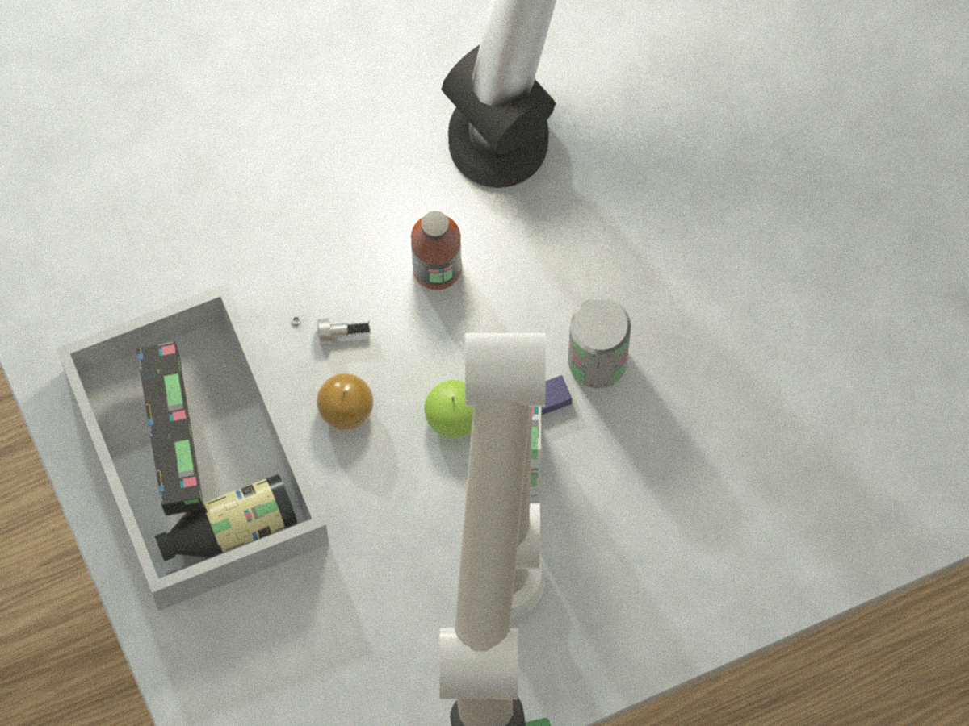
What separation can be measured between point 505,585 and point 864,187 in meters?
0.888

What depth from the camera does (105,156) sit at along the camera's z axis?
398.6cm

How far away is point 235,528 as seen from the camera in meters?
3.782

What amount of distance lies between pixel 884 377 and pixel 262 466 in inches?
27.52

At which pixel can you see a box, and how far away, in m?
[169,428], 3.788 m

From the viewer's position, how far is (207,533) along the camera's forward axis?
12.392 ft

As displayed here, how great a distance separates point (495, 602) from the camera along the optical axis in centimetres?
329.9

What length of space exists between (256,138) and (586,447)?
527 millimetres

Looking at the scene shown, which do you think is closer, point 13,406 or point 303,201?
point 303,201

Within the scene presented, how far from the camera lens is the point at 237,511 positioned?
3.783 meters

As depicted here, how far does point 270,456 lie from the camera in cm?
386.4

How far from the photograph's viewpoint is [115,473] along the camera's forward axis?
148.92 inches

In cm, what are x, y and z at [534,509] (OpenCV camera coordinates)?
(5.2, 15.2, 363.7)

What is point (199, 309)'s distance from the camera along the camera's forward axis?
12.664 feet

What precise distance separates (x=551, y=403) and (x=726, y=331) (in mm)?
218

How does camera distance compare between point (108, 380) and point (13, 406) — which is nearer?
point (108, 380)

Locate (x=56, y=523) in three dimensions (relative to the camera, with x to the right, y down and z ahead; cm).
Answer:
(-57.3, 21.6, 468.7)
